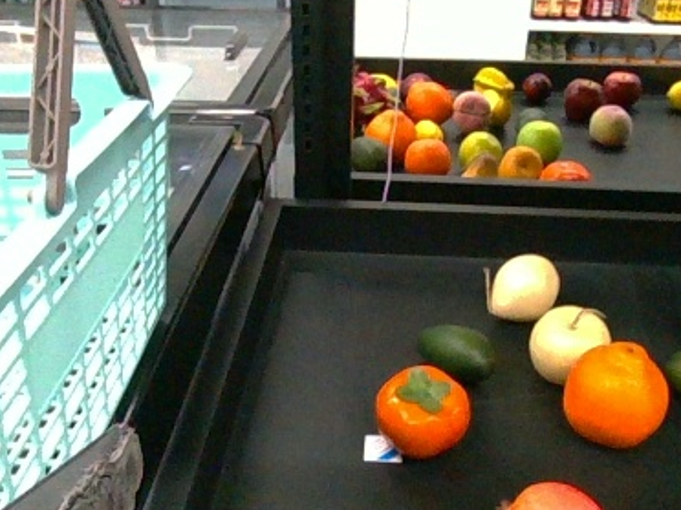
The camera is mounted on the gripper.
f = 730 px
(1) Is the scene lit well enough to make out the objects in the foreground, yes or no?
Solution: Yes
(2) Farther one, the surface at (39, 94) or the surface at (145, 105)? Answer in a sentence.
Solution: Of the pair the surface at (39, 94) and the surface at (145, 105), the one farther out is the surface at (145, 105).
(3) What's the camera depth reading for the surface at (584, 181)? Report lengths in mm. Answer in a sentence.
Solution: As far as I can tell, the surface at (584, 181) is 1104 mm from the camera.
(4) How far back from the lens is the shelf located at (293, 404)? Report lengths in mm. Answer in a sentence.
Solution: The distance from the camera to the shelf located at (293, 404) is 746 mm.
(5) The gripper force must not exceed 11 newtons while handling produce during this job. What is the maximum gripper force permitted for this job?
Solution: 11 newtons
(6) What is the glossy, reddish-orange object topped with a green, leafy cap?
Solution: Persimmon
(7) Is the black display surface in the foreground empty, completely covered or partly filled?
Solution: The black display surface is partly filled, with open space remaining.
